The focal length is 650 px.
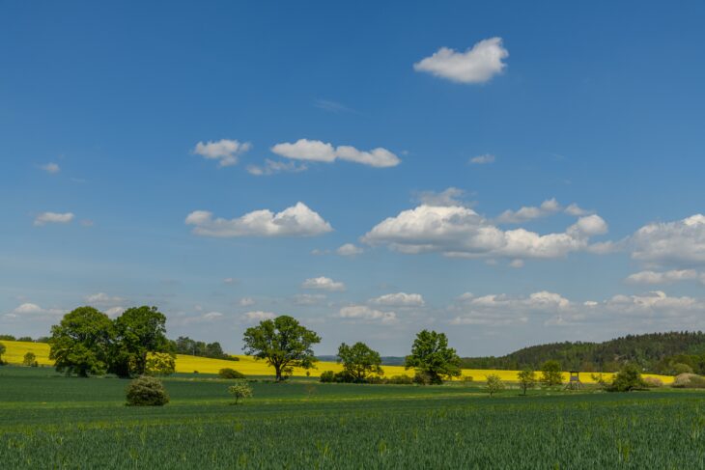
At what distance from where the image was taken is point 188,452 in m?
22.2

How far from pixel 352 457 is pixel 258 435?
981 cm

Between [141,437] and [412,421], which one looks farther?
[412,421]

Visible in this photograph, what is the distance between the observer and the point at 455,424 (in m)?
33.8

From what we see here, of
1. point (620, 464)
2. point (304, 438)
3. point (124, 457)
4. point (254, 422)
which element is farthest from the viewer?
point (254, 422)

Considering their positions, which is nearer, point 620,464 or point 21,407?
point 620,464

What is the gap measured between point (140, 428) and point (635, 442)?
2392cm

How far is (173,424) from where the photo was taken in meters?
37.5

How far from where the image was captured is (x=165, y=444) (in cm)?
2548

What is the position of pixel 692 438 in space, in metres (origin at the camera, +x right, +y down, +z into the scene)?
(12.93, 7.74, 24.61)

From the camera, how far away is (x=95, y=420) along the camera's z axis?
43.2 metres

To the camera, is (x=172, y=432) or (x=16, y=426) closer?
(x=172, y=432)

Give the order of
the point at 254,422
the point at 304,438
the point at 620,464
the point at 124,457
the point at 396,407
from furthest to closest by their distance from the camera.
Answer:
the point at 396,407, the point at 254,422, the point at 304,438, the point at 124,457, the point at 620,464

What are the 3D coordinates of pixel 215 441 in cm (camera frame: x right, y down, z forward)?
(-549, 830, 2600)

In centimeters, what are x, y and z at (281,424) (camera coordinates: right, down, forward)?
(-385, 1027, 3516)

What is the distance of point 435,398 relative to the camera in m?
79.4

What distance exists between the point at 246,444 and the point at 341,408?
3145cm

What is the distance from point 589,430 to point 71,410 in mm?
44462

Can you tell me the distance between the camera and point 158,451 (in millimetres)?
22656

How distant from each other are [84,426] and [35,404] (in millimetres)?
33559

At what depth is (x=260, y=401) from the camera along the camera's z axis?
71062 mm

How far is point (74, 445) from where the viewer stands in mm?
25828

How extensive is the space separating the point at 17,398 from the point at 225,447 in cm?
6064
